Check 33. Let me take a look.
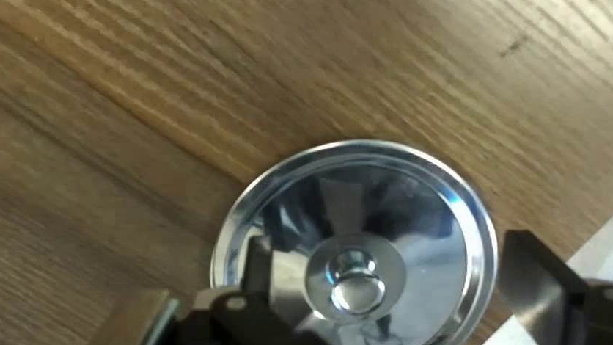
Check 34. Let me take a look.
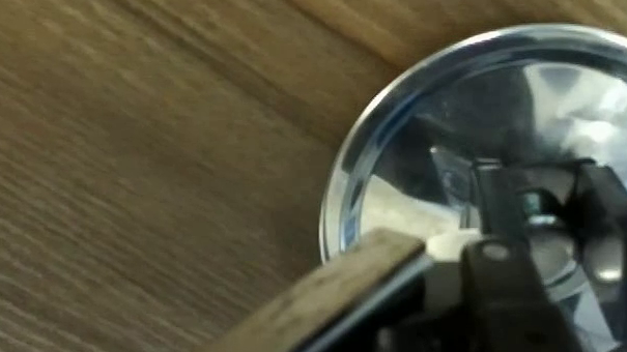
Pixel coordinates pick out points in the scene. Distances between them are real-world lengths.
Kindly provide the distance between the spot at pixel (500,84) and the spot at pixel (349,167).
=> 3.9 centimeters
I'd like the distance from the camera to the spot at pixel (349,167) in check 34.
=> 17.3 centimeters
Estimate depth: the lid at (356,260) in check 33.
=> 17.9 centimeters
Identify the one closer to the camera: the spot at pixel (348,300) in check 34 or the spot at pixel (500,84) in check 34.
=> The spot at pixel (348,300) in check 34
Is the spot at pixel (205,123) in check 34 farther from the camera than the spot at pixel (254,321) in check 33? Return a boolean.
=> True
